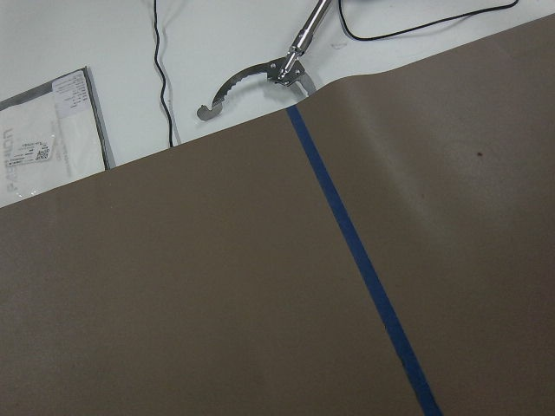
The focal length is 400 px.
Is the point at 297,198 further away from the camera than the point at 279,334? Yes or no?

Yes

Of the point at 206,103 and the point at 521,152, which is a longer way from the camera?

The point at 206,103

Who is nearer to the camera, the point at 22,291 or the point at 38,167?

The point at 22,291

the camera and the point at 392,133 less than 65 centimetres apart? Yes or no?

Yes

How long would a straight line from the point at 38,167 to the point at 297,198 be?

~39.3 centimetres

